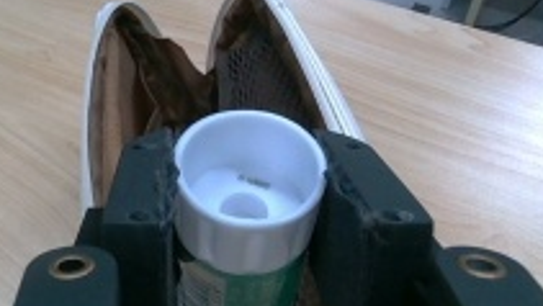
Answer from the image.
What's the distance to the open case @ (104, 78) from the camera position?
0.204 metres
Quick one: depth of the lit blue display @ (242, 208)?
not in frame
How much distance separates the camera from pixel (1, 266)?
0.257 metres
